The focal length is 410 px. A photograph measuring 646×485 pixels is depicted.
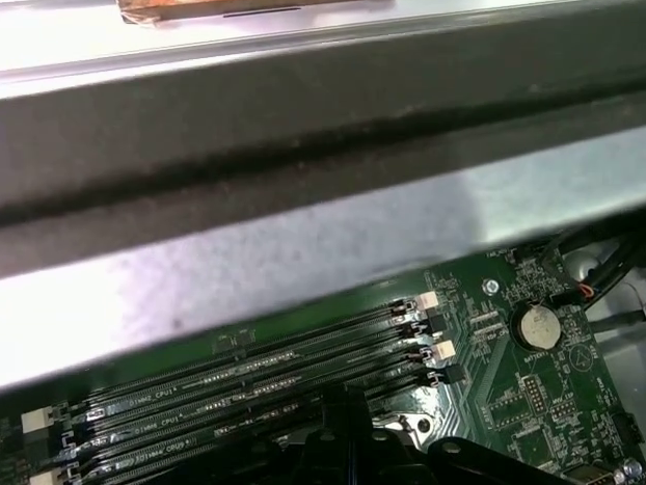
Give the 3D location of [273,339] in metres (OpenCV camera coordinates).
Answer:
(-0.020, 0.040, 0.170)

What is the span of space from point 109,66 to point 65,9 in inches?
1.57

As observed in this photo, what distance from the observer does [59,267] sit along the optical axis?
26 millimetres

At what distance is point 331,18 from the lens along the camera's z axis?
239mm

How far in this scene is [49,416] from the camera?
13.8cm

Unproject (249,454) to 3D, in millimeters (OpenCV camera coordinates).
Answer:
(-17, 48, 92)

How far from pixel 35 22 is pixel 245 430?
0.225 metres

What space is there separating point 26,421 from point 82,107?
0.152 metres

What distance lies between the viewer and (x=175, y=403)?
0.518 feet

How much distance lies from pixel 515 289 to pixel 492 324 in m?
0.022

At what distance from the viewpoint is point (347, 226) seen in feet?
0.097

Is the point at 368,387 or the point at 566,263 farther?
the point at 566,263

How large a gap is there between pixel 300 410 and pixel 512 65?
0.513 feet

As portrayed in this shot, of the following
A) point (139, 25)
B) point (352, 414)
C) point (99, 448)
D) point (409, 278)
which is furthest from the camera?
point (139, 25)

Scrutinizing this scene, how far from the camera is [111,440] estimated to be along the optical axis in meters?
0.150

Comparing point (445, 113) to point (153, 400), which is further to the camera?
point (153, 400)

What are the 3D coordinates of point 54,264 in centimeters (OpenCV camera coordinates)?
(-1.7, 0.1, 2.6)

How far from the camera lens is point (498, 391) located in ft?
0.597

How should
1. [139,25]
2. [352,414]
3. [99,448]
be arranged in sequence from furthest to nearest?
[139,25], [99,448], [352,414]

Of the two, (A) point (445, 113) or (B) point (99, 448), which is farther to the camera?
(B) point (99, 448)

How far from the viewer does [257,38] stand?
228 millimetres

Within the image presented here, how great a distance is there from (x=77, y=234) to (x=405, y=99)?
25 millimetres

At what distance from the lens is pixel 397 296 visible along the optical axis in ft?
0.599
